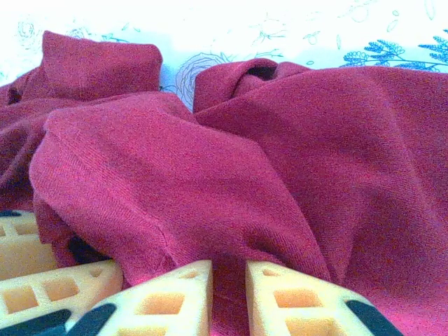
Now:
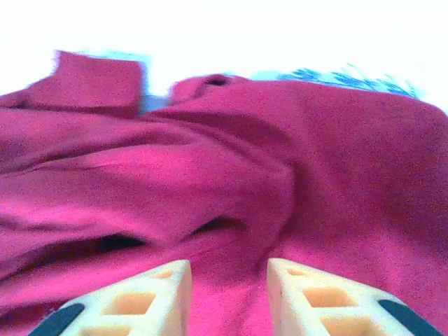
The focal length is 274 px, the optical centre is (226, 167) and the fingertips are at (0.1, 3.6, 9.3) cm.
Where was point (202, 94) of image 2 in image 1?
[245, 90]
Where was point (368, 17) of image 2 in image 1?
out of view
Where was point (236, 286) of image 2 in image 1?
out of view
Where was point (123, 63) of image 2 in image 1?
[134, 47]
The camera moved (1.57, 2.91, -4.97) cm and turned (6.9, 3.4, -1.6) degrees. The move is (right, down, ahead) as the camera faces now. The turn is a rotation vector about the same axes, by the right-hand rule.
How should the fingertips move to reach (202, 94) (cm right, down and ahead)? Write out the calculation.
Same point in image 1: (245, 90)
Lens distortion: small
Without the rotation = (245, 90) rotated by (-6.9, -3.4, 1.6) degrees = (230, 125)
Shift in y = 125 - 94 = 31 px
Pixels from centre = 125 - 167 = -42 px
Depth = (focal length * move down - pixels from centre * move ahead) / shift = (274 * 2.91 - (-42) * (-4.97)) / 31 = (797.34 - 208.74) / 31 = 588.6 / 31 = 19.0 cm
Right of the camera = (x - centre x) * depth / focal length = (202 - 226) * 19.0 / 274 = -1.7 cm
Down from the camera = (y - centre y) * depth / focal length = (94 - 167) * 19.0 / 274 = -5.1 cm
From the fingertips = (right, down, depth) - fingertips = (-1.7, -5.1, 19.0) - (0.1, 3.6, 9.3) = (-1.8, -8.7, 9.7) cm
Would the fingertips close on that exact spot? no
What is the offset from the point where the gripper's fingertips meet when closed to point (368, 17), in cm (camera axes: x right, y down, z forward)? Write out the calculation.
Same point in image 1: out of view, so can't triangulate
Depth: about 20.9 cm
Right of the camera: about 11.0 cm
Down from the camera: about -11.6 cm
From the fingertips = (right, down, depth) - fingertips = (11.0, -11.6, 20.9) - (0.1, 3.6, 9.3) = (10.9, -15.2, 11.6) cm
Would the fingertips close on that exact spot? no
